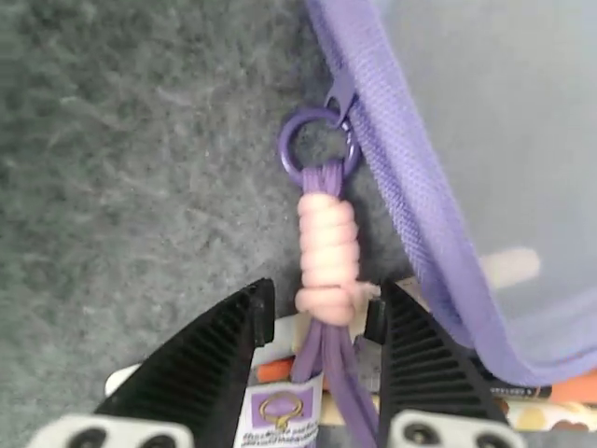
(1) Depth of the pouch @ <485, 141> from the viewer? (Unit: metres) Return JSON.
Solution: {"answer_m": 0.135}
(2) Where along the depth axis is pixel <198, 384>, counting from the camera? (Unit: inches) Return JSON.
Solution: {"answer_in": 3.5}
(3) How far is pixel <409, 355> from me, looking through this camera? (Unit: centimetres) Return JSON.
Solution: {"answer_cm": 9.8}
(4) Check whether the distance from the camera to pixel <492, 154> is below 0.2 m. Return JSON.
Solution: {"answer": true}
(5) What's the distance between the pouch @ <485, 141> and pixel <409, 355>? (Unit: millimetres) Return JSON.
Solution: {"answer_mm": 76}
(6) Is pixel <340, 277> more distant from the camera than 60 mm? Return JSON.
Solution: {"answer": true}
